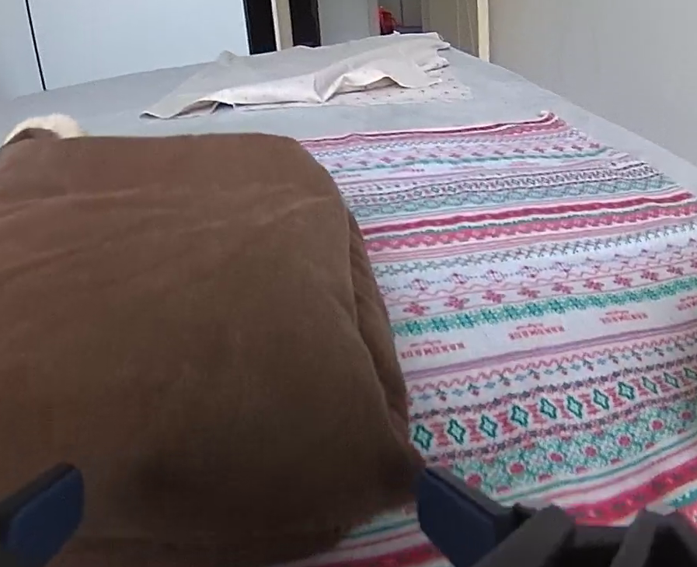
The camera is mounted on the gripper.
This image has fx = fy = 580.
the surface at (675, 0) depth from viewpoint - 1218 mm
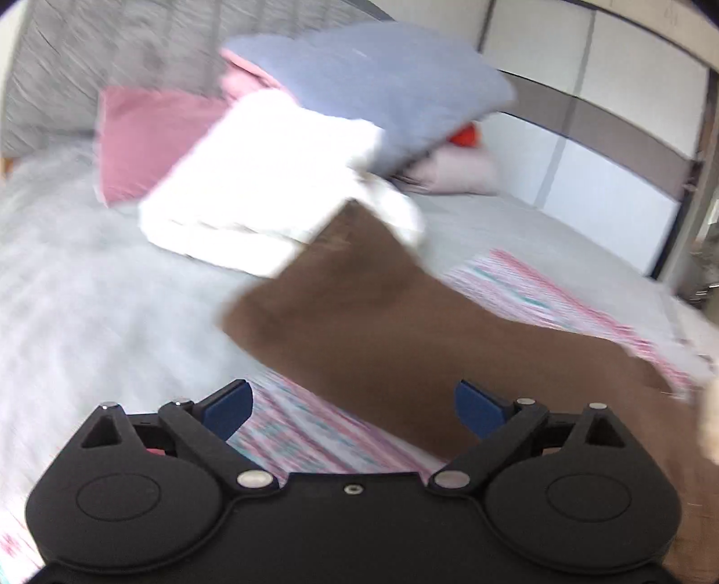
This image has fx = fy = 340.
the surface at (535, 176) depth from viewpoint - 1922 mm
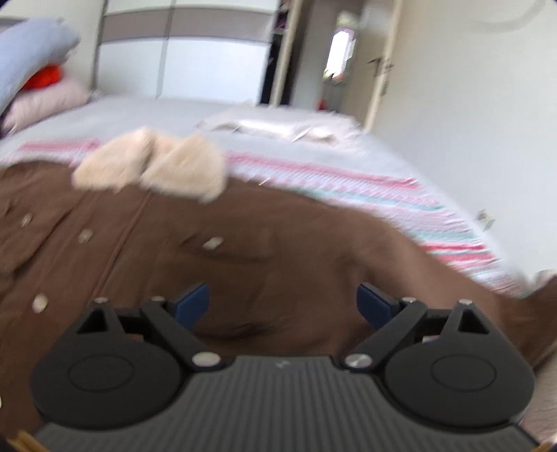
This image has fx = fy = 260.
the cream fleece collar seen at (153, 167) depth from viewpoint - 349 mm
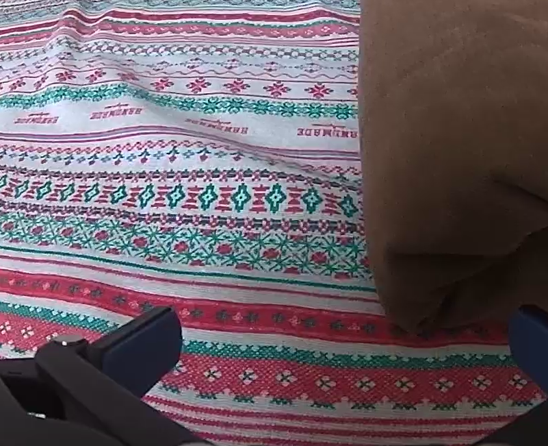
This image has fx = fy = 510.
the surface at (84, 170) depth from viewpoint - 308 mm
